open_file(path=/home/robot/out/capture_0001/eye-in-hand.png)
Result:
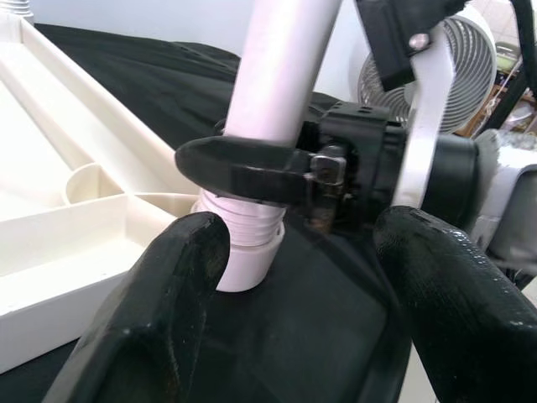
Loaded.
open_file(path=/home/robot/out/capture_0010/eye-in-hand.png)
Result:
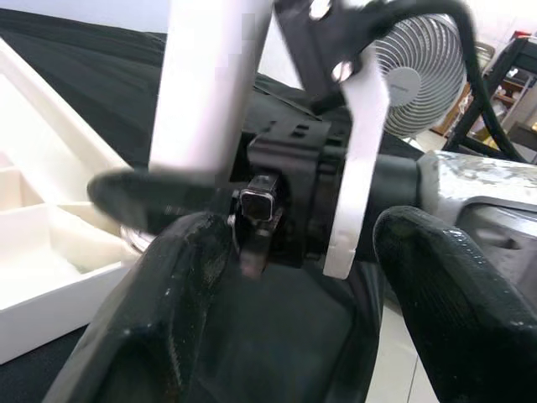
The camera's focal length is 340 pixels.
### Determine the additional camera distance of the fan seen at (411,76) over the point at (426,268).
489mm.

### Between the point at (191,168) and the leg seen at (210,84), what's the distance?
34mm.

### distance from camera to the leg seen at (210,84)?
123mm.

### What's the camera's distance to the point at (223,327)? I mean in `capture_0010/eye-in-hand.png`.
178mm.

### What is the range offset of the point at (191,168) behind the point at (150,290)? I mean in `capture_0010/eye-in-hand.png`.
77mm.

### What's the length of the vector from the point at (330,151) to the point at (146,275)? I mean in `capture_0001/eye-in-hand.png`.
84mm.

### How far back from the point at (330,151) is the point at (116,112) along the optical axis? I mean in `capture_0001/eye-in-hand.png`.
131mm.

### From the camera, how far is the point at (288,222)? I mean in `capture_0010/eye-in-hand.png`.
121mm.

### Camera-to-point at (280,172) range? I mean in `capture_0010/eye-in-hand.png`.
117mm.

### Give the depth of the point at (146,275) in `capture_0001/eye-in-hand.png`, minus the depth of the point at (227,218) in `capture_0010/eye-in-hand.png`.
-55mm.

